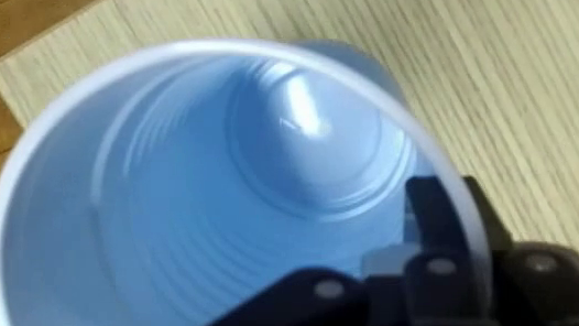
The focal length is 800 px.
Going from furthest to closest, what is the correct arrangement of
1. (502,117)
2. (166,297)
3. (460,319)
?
1. (502,117)
2. (166,297)
3. (460,319)

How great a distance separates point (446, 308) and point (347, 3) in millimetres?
187

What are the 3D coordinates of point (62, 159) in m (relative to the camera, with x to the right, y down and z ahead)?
(-0.048, -0.001, 0.169)

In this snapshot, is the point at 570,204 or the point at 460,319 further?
the point at 570,204

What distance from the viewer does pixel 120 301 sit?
0.633 feet

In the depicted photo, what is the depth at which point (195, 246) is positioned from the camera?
22.1cm

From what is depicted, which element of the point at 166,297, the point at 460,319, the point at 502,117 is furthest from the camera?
the point at 502,117

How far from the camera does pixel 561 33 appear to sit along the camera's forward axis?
0.278m

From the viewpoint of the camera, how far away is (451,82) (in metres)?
0.286

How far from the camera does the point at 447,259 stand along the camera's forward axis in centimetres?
12.6

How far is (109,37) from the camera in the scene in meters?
0.292

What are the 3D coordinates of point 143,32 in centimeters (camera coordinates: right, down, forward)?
(-5.3, -4.7, 29.1)

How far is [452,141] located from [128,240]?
0.139 meters

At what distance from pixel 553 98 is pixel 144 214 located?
157 mm

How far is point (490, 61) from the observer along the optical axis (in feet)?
0.928

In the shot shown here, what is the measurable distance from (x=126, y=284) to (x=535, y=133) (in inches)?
6.45

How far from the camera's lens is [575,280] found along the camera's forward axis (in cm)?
12.3

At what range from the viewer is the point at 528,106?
0.286 meters

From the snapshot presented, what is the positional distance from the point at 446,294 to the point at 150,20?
0.660 feet

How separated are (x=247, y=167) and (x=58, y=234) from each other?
85 mm

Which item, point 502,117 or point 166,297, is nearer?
point 166,297

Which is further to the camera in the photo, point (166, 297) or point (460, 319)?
point (166, 297)

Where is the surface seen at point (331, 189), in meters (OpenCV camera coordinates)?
(0.014, 0.009, 0.261)
